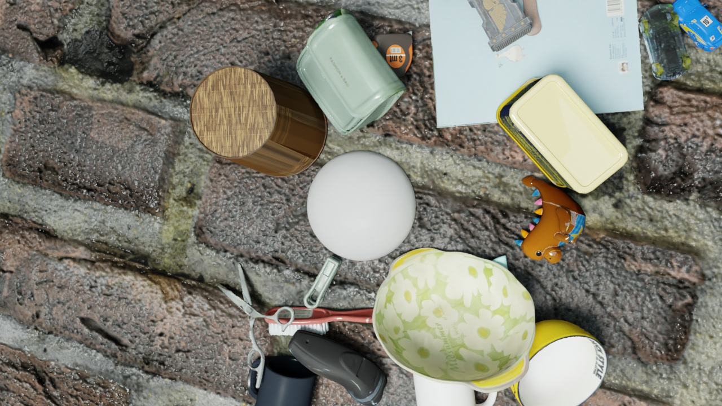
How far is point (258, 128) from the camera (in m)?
0.571
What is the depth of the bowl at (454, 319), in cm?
62.6
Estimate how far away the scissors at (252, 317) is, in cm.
69.7
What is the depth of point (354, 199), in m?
0.662
